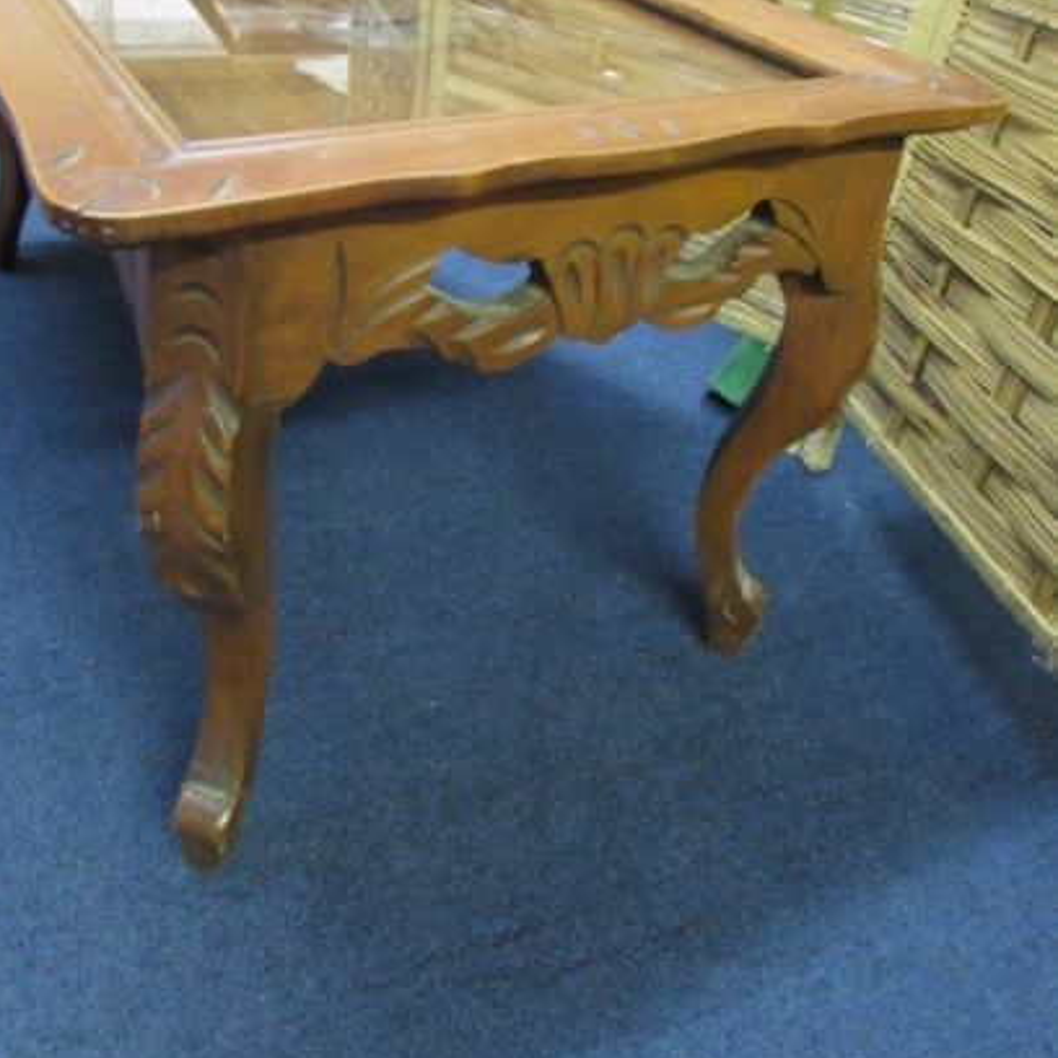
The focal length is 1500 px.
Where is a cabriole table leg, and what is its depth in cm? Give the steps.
Location: (211, 519)
Edges: (195, 250), (221, 862)
Size in the image = sqrt((221 - 195)^2 + (862 - 250)^2) = 613 px
Real size: about 35.0 cm
Distance from the camera = focal length * real size / size in the image = 1500 * 35.0 / 613 = 85.6 cm
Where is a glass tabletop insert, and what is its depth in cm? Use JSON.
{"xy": [335, 3], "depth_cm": 113.9}
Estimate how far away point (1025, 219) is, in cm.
126.4
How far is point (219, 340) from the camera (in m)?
0.81
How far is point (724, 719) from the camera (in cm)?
118.1
